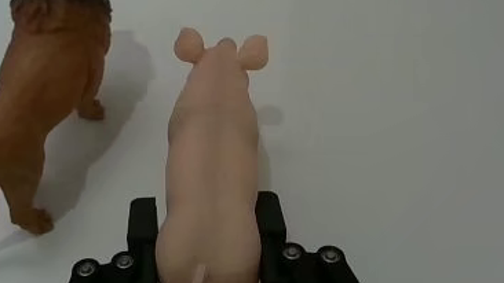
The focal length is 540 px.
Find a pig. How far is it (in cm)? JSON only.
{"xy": [212, 136], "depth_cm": 16.7}
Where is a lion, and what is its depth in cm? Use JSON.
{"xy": [47, 73], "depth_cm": 17.1}
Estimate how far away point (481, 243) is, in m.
0.192
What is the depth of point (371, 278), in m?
0.186
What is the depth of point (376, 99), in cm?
22.3
